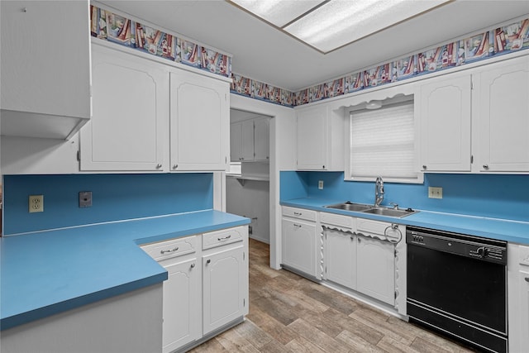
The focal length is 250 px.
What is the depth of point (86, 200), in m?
1.897
